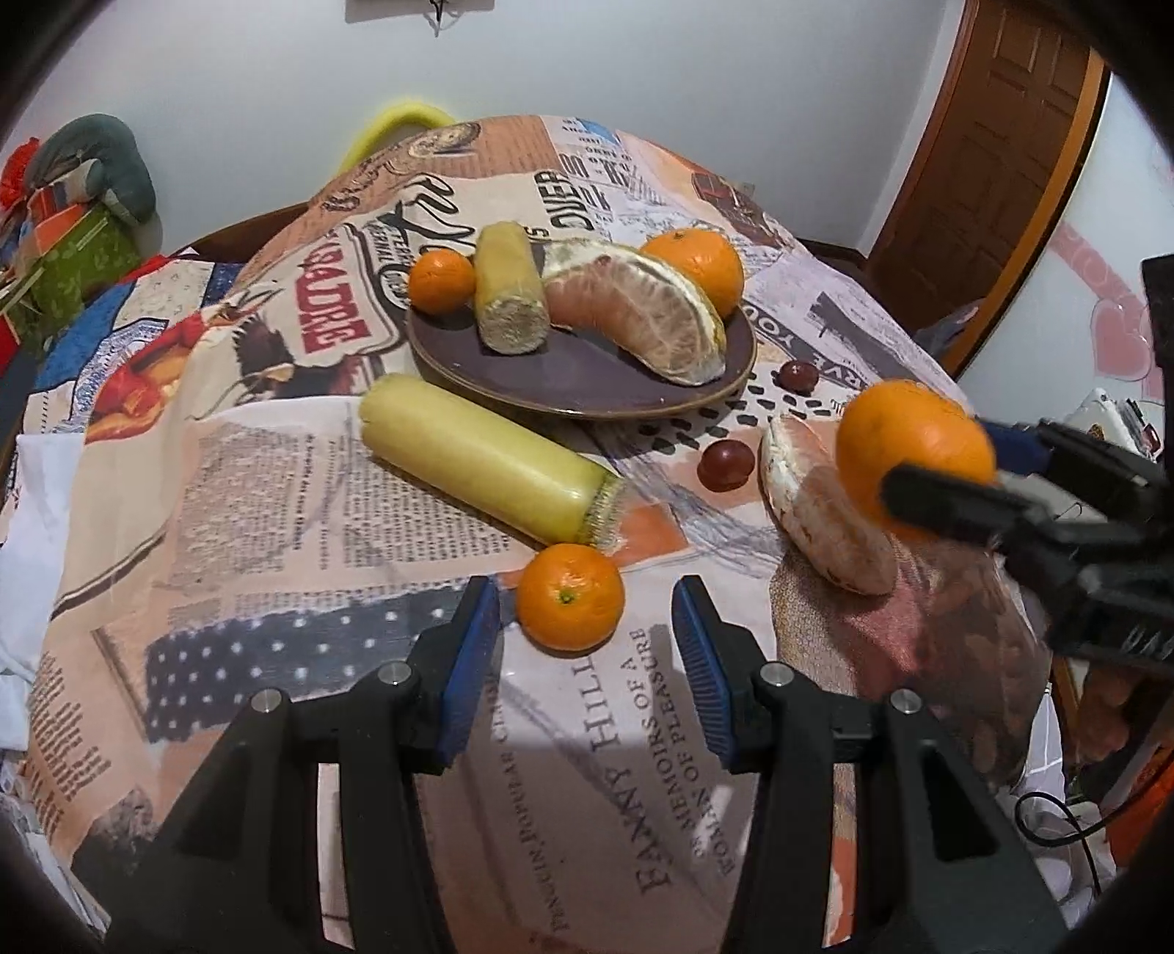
Looking at the peeled pomelo segment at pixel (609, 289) and the large orange at pixel (569, 591), the one that is larger in real life is the peeled pomelo segment.
For the dark plate at pixel (577, 376) versus the large orange at pixel (569, 591) in the camera frame, the vertical direction is up.
In this shot, the vertical image direction of the large orange at pixel (569, 591) with respect to the peeled pomelo segment is down.
Relative to the peeled pomelo segment, the large orange at pixel (569, 591) in camera depth is closer.
